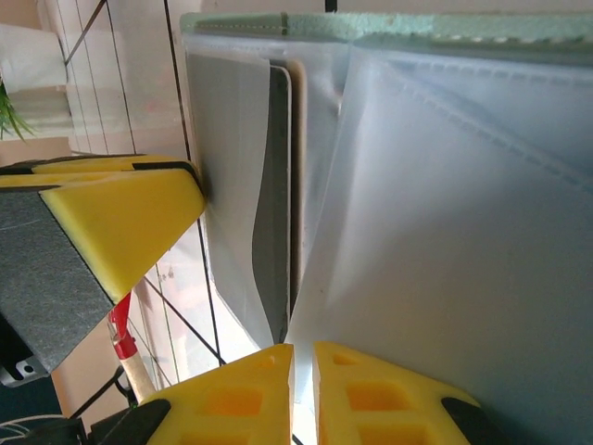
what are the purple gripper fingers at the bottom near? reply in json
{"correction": "the gripper fingers are yellow, not purple", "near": "a clear plastic sleeve"}
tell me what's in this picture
a grey two-tone card sits in a clear plastic sleeve with a pale green edge, with yellow gripper fingers close by and some other items in the background.
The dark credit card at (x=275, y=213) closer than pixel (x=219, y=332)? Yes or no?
yes
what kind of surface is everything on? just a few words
a pale surface with dark lines
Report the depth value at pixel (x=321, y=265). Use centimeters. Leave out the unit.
9.4
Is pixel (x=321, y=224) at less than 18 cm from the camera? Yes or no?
yes
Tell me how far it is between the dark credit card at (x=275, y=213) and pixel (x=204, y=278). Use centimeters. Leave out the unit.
9.7
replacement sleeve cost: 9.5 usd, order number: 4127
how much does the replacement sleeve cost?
the replacement sleeve costs 9.5 usd.
